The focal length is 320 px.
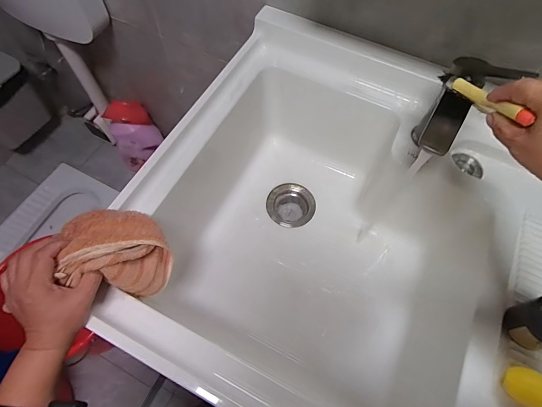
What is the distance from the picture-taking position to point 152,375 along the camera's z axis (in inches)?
45.12

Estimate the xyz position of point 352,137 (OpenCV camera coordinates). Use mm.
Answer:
(185, -149, 725)

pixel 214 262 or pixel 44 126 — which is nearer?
pixel 214 262

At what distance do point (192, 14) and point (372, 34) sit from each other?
0.426m

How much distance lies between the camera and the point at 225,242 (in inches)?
26.43

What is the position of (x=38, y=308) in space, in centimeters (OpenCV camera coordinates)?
(-25.4, 11.5, 35.6)

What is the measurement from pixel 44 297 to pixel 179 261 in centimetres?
28.2

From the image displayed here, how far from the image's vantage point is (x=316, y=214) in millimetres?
723

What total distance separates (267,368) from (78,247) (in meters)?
0.360

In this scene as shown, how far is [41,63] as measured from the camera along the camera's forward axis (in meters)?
1.224

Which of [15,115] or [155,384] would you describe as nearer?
[155,384]

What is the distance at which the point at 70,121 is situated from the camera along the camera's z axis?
1.458 metres

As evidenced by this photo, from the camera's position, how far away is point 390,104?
636mm

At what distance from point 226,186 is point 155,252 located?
28.5 centimetres

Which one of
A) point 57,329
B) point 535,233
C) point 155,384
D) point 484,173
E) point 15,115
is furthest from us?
point 15,115

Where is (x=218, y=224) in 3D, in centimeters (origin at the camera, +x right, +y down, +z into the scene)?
(-11.0, 4.3, 68.4)

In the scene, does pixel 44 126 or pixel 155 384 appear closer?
pixel 155 384

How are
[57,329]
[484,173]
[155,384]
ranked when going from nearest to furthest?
[57,329] → [484,173] → [155,384]

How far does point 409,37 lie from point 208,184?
0.464 metres

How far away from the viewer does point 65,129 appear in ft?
4.809

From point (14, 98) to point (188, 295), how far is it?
1.165m

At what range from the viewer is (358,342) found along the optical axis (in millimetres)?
592

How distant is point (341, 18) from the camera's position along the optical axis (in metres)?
0.606
